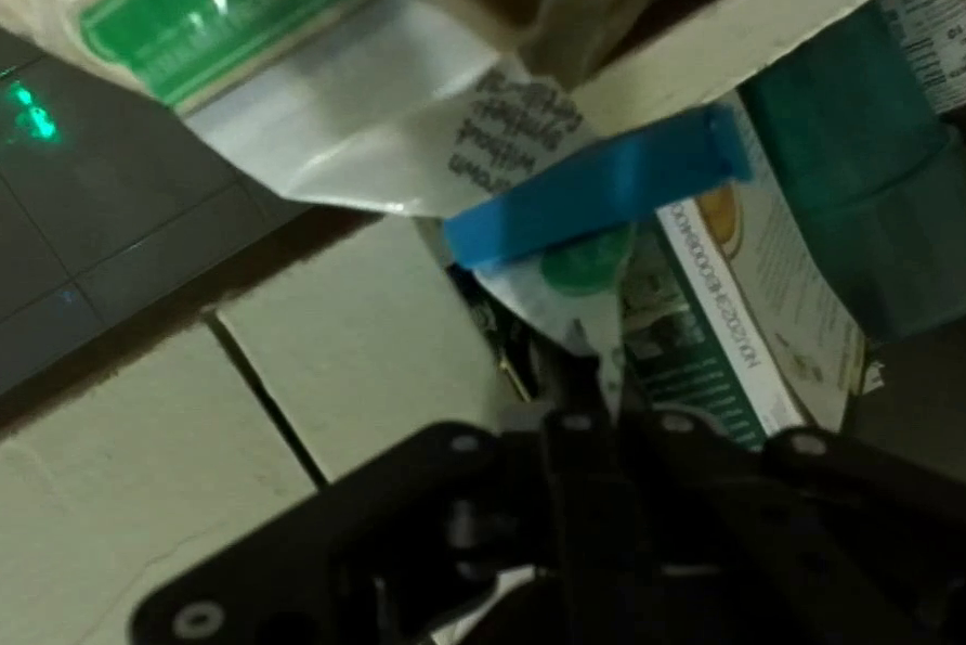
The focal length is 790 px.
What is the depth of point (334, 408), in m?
0.17
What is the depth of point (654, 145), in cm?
12.9
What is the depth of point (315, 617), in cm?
8.7
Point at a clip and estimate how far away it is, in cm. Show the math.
Pixel: (595, 193)
Edge pixels: (581, 147), (609, 228)
Size in the image = √((609 − 581)² + (228 − 147)²) = 86 px
True size ≈ 1.4 cm
Depth = focal length × true size / size in the image = 790 × 1.4 / 86 = 12.9 cm
